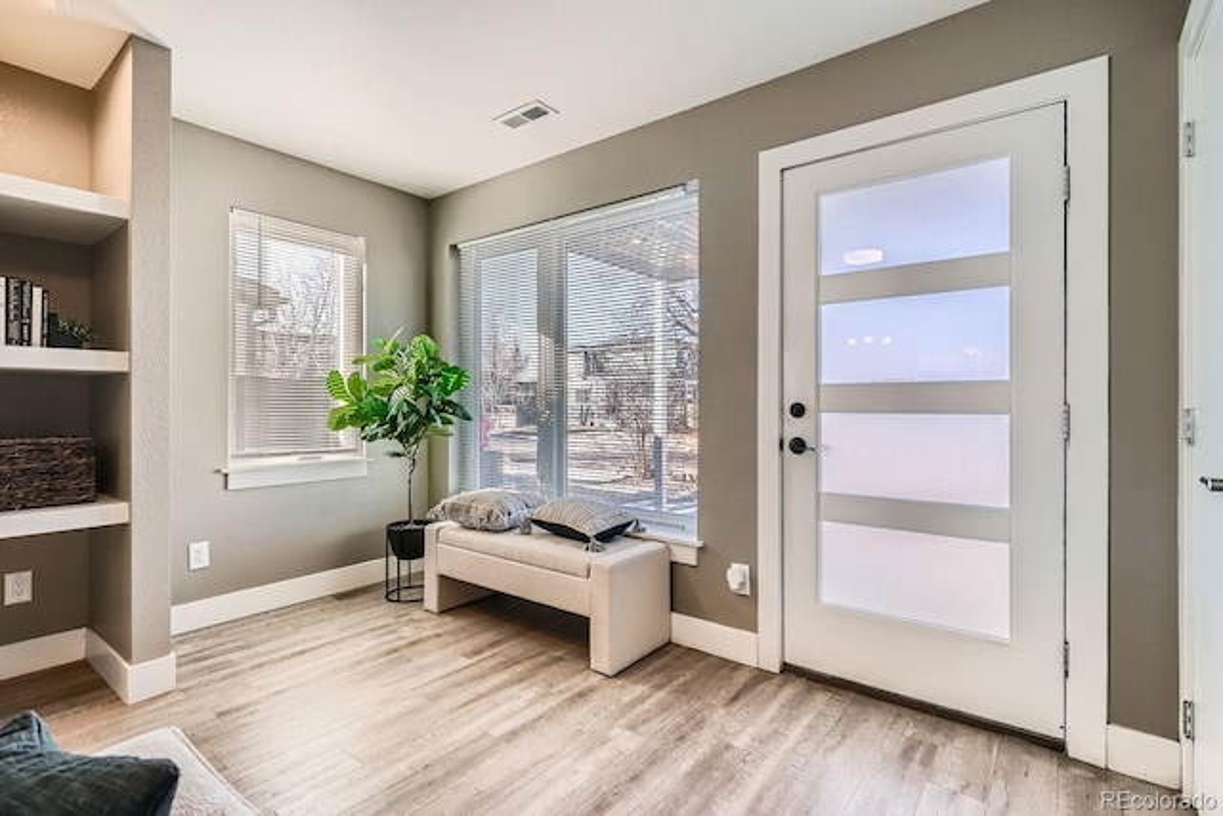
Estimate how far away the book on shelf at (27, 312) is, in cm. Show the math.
Endpoints: (26, 279), (26, 345)
Actual size ≈ 24.3 cm
Size in pixels = 345 − 279 = 66 px
Focal length ≈ 610 px
Distance from the camera = focal length × actual size ÷ size in pixels = 610 × 24.3 ÷ 66 = 224.6 cm
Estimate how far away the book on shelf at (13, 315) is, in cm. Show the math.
Endpoints: (13, 277), (12, 345)
Actual size ≈ 24.3 cm
Size in pixels = √((13 − 12)² + (345 − 277)²) = 68 px
Distance from the camera = focal length × actual size ÷ size in pixels = 610 × 24.3 ÷ 68 = 218.0 cm
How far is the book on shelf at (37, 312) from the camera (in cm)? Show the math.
Endpoints: (39, 285), (37, 347)
Actual size ≈ 22.8 cm
Size in pixels = √((39 − 37)² + (347 − 285)²) = 62 px
Distance from the camera = focal length × actual size ÷ size in pixels = 610 × 22.8 ÷ 62 = 224.3 cm
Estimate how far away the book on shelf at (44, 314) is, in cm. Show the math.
Endpoints: (46, 288), (44, 347)
Actual size ≈ 22.1 cm
Size in pixels = √((46 − 44)² + (347 − 288)²) = 59 px
Distance from the camera = focal length × actual size ÷ size in pixels = 610 × 22.1 ÷ 59 = 228.5 cm
